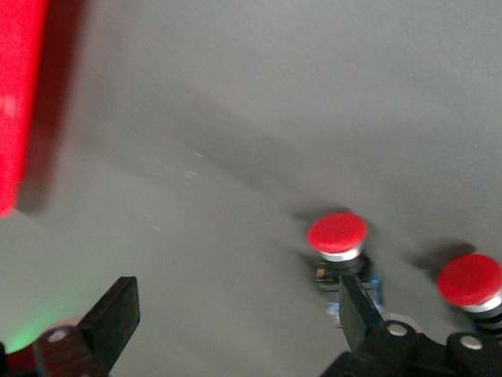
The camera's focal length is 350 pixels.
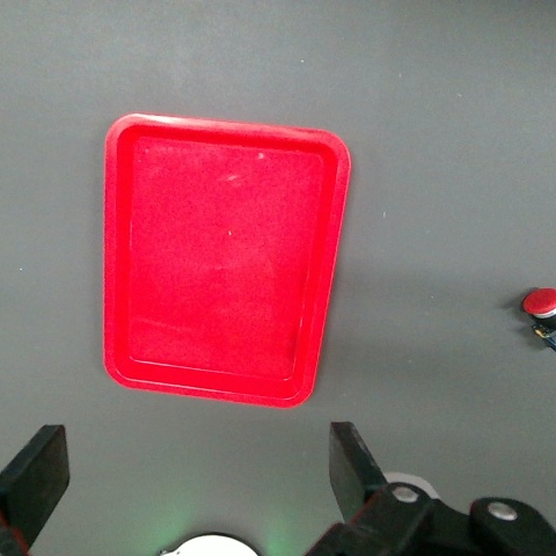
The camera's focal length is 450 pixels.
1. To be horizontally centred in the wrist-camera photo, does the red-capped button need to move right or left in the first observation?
left
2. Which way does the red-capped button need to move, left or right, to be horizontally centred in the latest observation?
left
